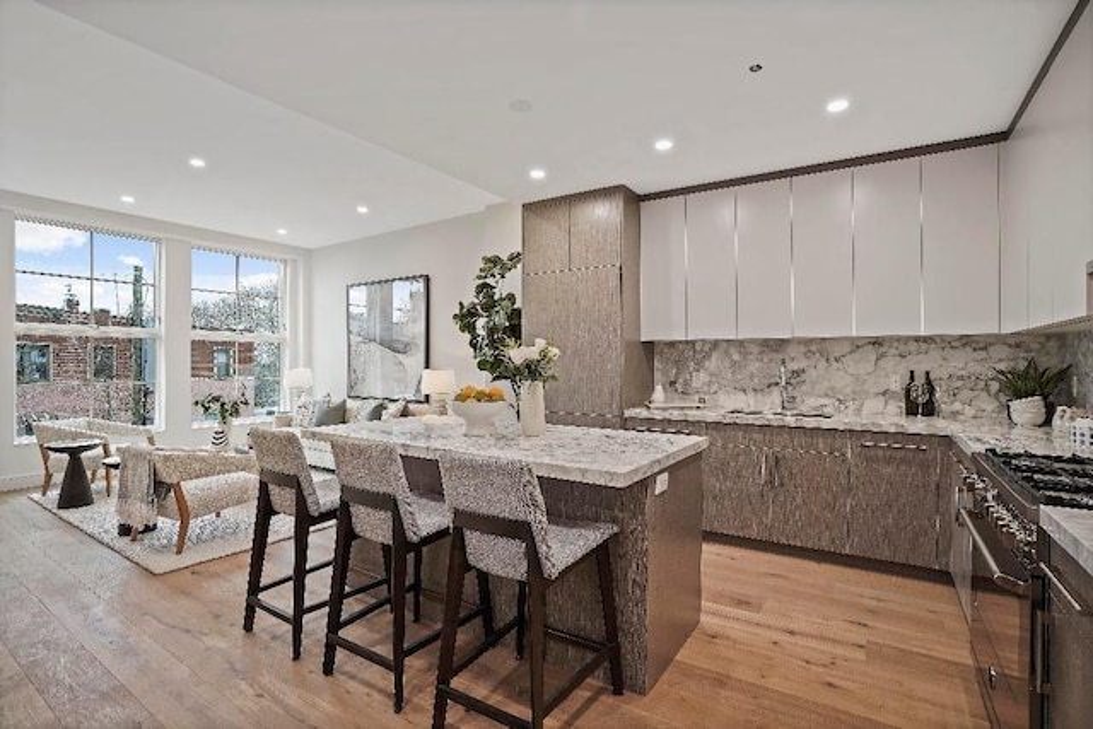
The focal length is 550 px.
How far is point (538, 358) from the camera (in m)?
2.637
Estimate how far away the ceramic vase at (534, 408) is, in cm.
271.5
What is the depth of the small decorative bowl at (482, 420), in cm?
271.9
